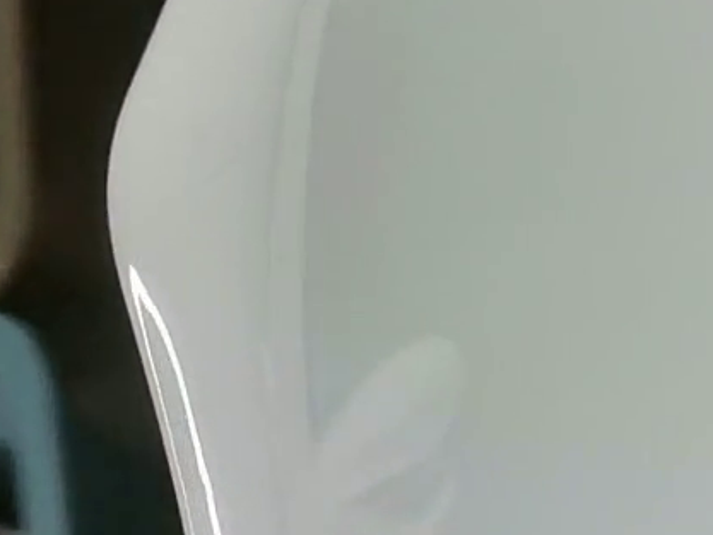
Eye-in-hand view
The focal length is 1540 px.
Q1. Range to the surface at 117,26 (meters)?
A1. around 0.50 m

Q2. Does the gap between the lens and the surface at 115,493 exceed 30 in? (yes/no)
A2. no

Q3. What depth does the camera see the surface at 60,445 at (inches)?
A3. around 16 in

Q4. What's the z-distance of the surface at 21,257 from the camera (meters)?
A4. around 0.43 m

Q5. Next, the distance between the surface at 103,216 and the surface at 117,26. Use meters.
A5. around 0.07 m

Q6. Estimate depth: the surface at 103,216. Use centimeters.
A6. around 48 cm

